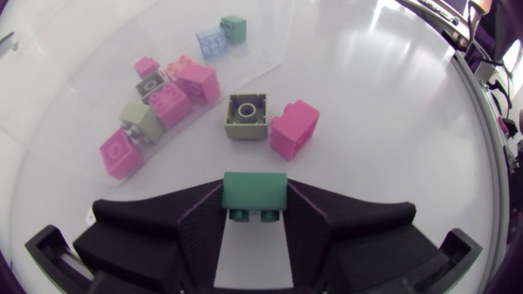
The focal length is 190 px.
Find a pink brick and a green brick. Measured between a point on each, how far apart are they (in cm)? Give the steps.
Pink brick: at (293, 129), depth ≈ 11.6 cm
Green brick: at (255, 189), depth ≈ 9.1 cm
Difference in the image plane ≈ 3.9 cm
Depth difference = 11.6 - 9.1 = 2.5 cm
Total distance = √(difference in the image plane² + depth difference²) = √(3.9² + 2.5²) = 4.6 cm
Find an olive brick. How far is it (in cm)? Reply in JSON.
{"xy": [246, 117], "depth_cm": 13.5}
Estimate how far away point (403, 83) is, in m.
0.177
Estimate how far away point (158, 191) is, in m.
0.130
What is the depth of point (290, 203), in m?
0.080
